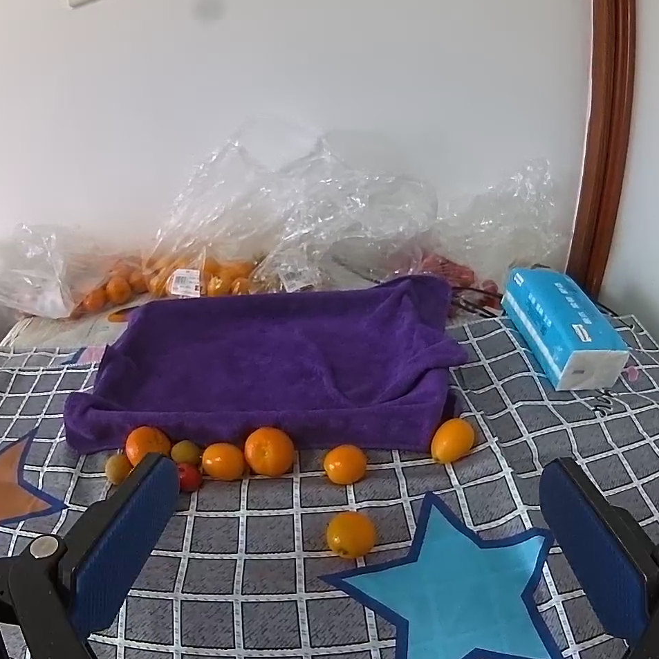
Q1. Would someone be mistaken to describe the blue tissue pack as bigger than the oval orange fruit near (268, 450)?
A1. No

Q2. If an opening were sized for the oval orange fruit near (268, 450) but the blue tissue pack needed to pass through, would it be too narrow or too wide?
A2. Too narrow

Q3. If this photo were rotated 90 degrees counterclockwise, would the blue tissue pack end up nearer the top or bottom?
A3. Top

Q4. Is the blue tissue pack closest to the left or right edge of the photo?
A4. Right

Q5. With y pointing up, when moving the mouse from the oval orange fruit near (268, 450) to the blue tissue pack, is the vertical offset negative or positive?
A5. Positive

